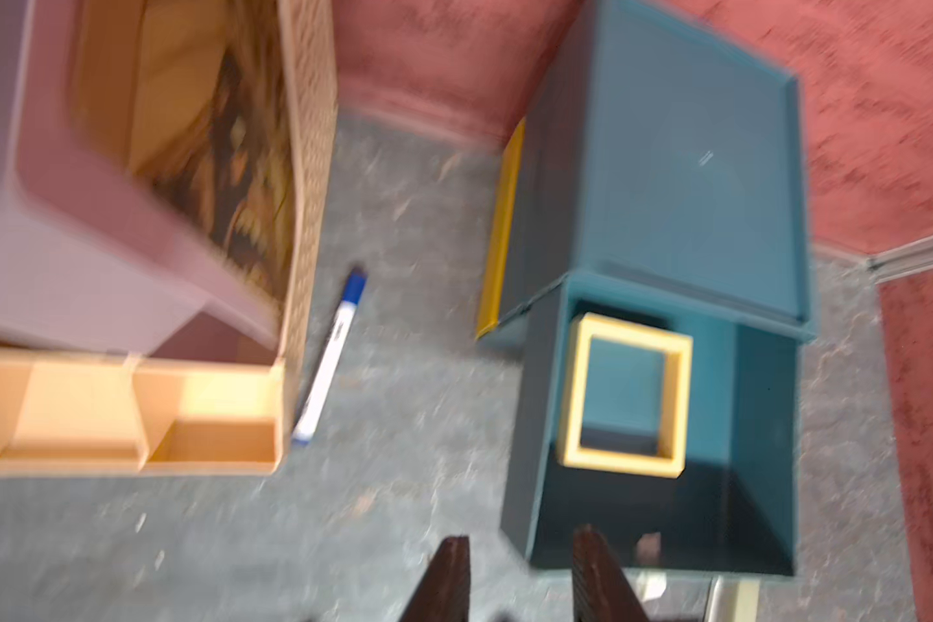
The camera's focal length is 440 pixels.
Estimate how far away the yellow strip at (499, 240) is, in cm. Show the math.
True size ≈ 20.1 cm
Edge pixels: (485, 333), (518, 124)
Apparent size = √((518 - 485)² + (333 - 124)²) = 212 px
Depth = focal length · true size / apparent size = 440 · 20.1 / 212 = 41.7 cm
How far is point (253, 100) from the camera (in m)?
0.26
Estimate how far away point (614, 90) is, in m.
0.28
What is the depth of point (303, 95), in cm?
27.7
